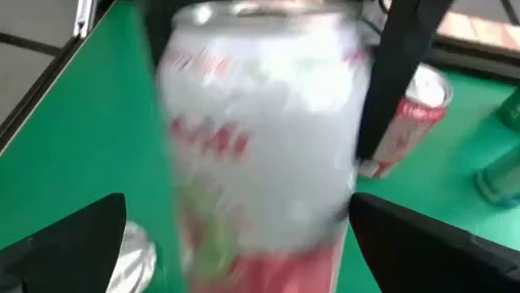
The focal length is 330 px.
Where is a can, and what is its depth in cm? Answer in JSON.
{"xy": [428, 95], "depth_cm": 29.7}
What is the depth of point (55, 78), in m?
0.435
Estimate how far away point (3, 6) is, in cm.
185.4
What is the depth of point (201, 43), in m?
0.083
